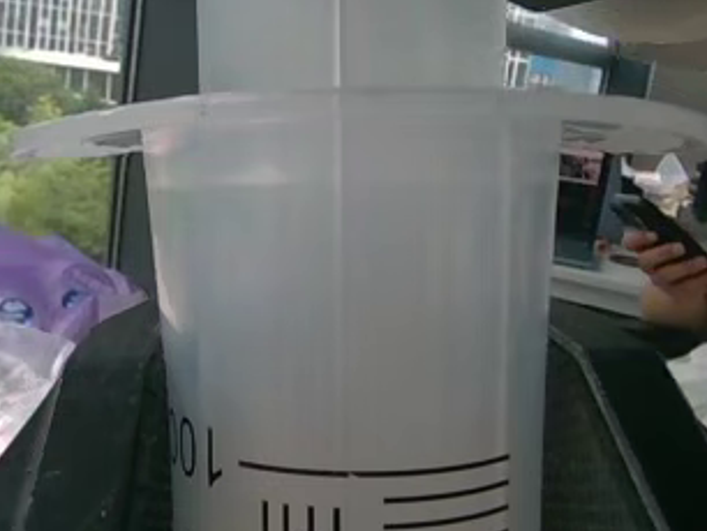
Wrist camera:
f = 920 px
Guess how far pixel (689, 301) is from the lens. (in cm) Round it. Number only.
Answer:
108
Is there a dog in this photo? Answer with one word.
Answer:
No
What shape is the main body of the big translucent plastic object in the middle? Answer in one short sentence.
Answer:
It is roughly cylindrical, like a tube.
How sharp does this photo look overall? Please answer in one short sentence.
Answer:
The photo looks rather soft and slightly blurry.
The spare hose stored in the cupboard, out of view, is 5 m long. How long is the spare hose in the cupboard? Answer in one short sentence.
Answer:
The spare hose is 5 m long.
